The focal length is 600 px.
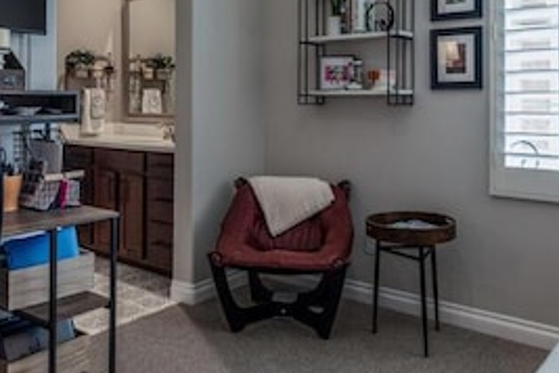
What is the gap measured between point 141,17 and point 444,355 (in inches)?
136

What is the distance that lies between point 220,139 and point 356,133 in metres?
0.85

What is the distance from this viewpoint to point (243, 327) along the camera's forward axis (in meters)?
3.29

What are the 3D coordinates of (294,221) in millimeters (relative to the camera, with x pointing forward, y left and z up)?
(3471, -80, -177)

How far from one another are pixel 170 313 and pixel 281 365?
91 centimetres

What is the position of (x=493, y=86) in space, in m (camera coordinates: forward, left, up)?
(3.08, -1.10, 0.52)

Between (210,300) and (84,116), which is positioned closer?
(210,300)

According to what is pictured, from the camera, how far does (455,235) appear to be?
3.25m

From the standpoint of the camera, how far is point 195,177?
3.65m

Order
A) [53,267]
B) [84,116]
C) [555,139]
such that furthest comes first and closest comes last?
[84,116], [555,139], [53,267]

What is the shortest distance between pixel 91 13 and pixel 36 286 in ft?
10.0

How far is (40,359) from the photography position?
2487 mm

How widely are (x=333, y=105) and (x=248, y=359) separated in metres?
1.60

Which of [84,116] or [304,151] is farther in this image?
[84,116]

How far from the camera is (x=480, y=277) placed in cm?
330

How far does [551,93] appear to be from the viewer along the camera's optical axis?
290 cm

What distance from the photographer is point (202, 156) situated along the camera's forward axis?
3665 mm

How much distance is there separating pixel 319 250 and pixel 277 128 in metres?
1.01

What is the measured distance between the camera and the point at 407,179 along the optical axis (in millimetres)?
3500

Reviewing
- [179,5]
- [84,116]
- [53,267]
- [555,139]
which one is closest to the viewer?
[53,267]

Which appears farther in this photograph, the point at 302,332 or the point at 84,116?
the point at 84,116

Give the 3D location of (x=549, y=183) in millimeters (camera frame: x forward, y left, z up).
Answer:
(2980, -1305, 32)

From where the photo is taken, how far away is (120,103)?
198 inches
